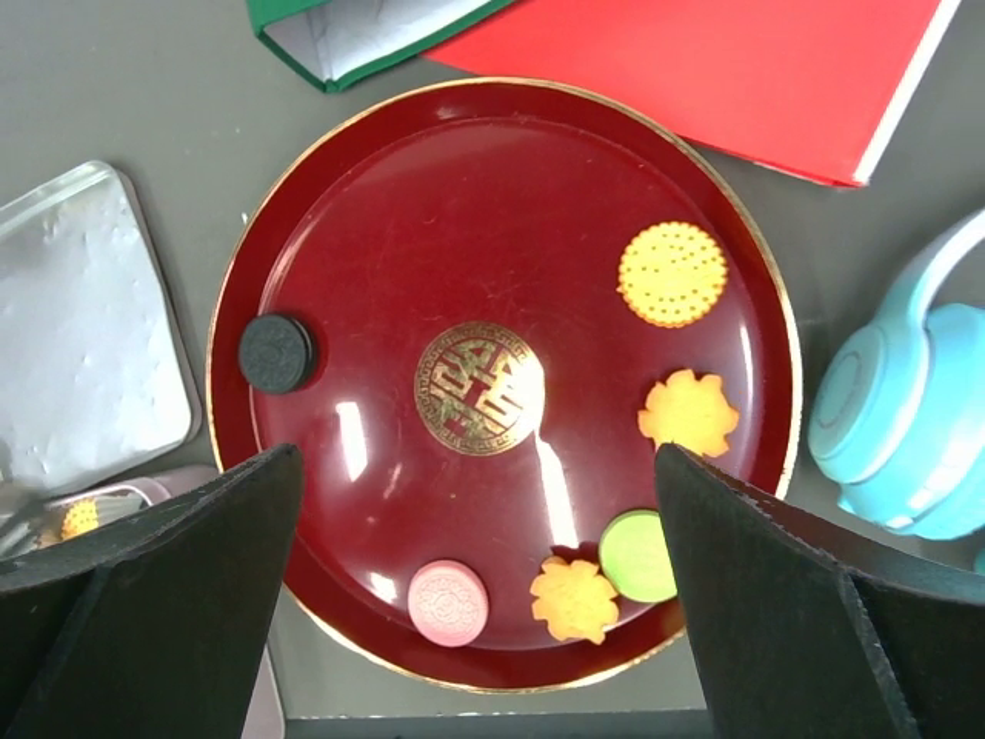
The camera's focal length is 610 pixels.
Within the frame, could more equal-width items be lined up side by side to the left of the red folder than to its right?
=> yes
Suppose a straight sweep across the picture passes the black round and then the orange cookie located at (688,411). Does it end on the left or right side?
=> right
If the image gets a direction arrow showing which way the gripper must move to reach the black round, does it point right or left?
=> left
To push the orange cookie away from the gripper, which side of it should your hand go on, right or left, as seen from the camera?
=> left
